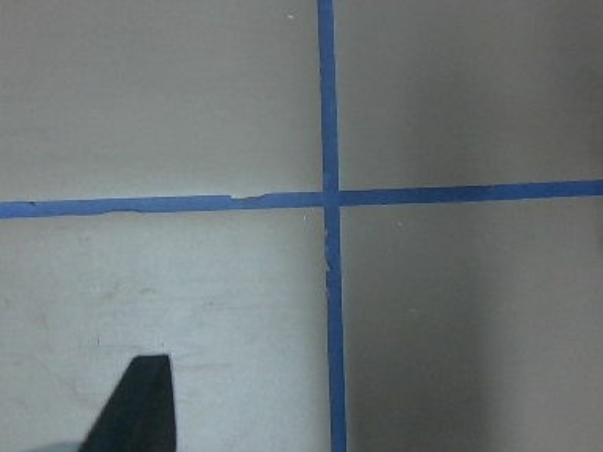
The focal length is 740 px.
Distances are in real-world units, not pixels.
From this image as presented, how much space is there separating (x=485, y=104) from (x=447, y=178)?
5.3cm

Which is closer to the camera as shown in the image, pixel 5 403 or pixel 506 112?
pixel 506 112

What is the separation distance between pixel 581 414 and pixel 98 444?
1.398 ft

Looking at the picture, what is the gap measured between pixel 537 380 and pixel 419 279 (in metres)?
0.101

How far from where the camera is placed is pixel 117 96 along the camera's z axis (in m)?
0.468

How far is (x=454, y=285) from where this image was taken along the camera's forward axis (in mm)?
469

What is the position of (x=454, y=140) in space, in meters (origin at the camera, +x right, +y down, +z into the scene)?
(0.097, -0.054, 0.461)

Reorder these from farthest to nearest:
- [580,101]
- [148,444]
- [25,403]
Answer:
[25,403] > [580,101] > [148,444]

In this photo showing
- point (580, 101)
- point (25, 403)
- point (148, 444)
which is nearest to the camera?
point (148, 444)

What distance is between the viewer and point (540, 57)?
1.488 feet

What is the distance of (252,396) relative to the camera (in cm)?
48.2

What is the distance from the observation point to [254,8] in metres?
0.459

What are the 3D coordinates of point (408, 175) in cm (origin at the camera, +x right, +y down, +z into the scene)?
(6.8, -3.2, 46.4)

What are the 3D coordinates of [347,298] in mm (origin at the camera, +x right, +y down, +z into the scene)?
(29, 46, 473)

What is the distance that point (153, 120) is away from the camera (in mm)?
468

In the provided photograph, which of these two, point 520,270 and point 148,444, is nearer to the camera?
point 148,444

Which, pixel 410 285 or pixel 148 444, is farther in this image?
pixel 410 285

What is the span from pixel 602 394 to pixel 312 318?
0.194 meters

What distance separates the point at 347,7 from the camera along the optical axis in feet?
1.496

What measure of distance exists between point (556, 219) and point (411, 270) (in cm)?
9.8

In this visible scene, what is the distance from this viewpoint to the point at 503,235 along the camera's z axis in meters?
0.465

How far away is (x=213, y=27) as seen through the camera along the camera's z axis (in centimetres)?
46.1

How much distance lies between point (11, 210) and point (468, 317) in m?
0.299
